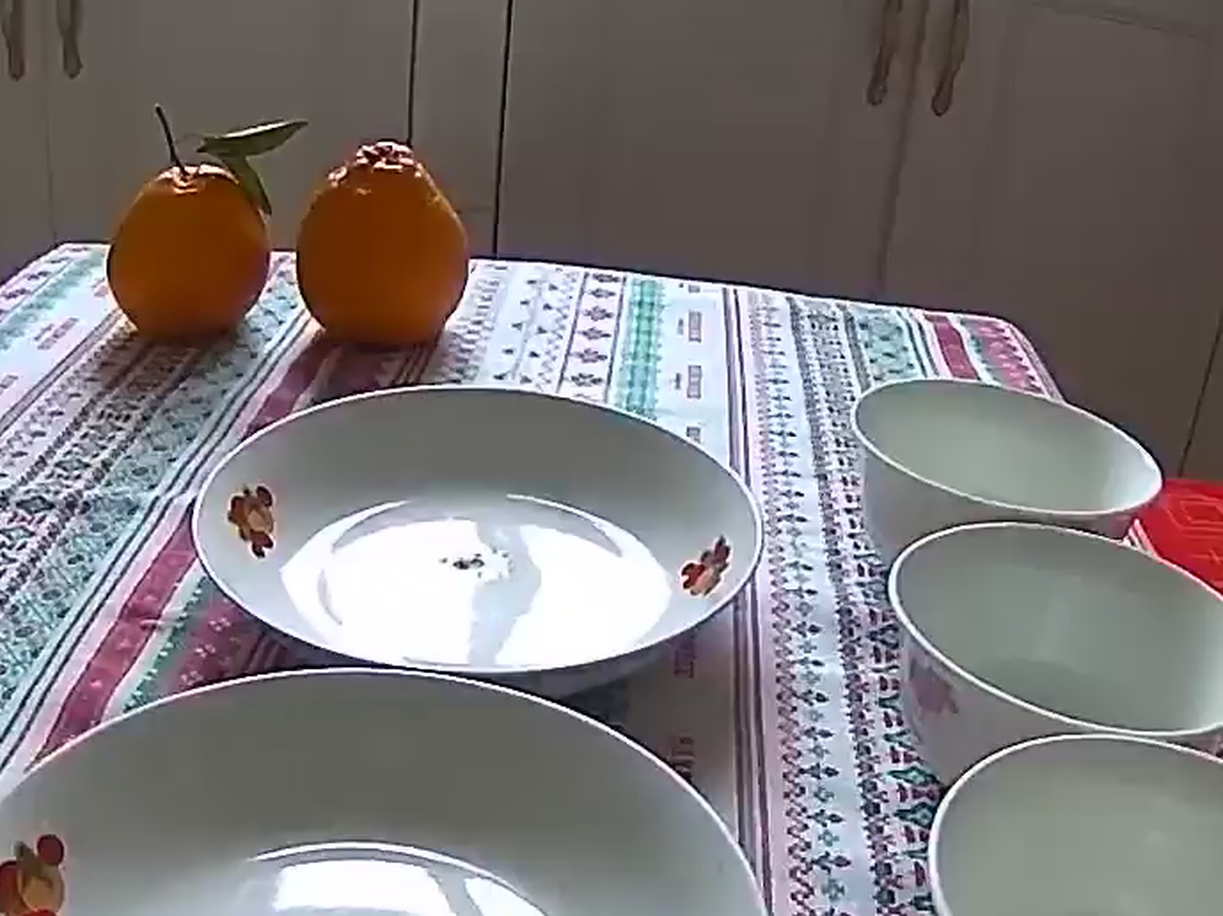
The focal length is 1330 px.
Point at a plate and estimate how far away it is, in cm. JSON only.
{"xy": [526, 538], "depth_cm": 45.6}
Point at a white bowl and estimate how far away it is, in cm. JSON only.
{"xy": [1080, 858], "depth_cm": 30.6}
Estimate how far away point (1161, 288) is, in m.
1.287
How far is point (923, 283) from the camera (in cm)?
127.9
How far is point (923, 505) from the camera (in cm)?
42.1
